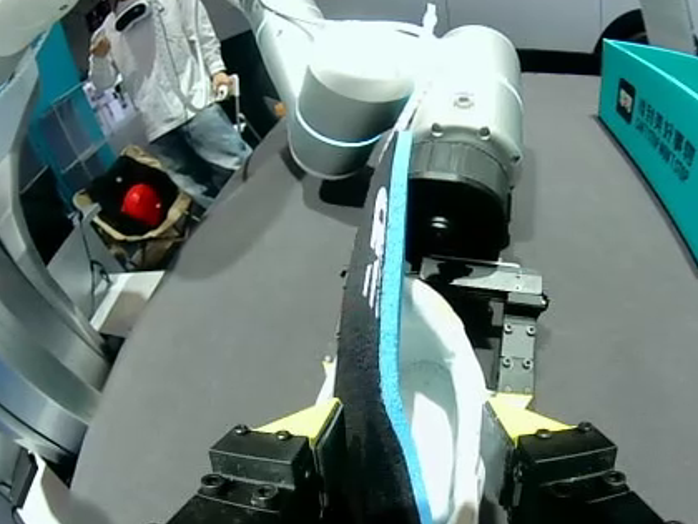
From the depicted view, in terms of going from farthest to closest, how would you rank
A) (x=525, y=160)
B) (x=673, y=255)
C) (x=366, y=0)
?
(x=366, y=0) > (x=525, y=160) > (x=673, y=255)

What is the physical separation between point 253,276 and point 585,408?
32.9 cm

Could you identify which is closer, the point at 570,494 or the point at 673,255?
the point at 570,494

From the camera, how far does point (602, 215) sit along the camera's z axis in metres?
0.29

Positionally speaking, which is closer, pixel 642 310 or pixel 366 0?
pixel 642 310

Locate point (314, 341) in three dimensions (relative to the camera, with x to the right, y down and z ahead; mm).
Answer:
(-29, 65, 287)

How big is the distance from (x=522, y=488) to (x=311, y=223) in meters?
0.37

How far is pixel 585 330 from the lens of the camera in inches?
8.57

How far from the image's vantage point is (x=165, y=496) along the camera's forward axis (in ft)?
0.70

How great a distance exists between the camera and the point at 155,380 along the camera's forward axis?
12.01 inches

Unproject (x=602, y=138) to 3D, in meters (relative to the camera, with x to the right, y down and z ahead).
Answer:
(0.358, -0.188, 0.394)

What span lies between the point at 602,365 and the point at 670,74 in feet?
1.75

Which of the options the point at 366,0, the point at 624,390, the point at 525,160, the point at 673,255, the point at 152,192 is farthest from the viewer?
the point at 366,0

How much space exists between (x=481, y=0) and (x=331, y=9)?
3.294 feet

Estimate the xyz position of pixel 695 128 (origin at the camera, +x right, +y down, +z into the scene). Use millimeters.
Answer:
(309, -132, 188)

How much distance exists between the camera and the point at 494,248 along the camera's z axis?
192mm

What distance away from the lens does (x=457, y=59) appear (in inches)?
10.52

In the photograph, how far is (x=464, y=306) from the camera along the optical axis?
257 mm

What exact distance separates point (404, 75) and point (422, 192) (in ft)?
0.53

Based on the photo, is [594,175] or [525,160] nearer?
[594,175]

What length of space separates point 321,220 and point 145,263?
67.19 inches

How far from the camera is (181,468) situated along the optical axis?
9.06 inches

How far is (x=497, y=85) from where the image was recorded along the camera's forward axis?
245mm
